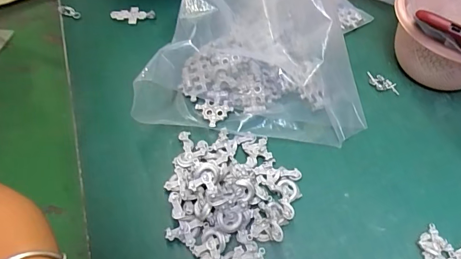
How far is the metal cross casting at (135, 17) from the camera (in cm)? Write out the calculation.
Edges: (112, 20), (154, 11)
Actual span ≈ 5.8 cm
Apparent span = √((154 - 112)² + (20 - 11)²) = 43 px
Focal length ≈ 380 px
Distance = focal length × actual span / apparent span = 380 × 5.8 / 43 = 51.3 cm
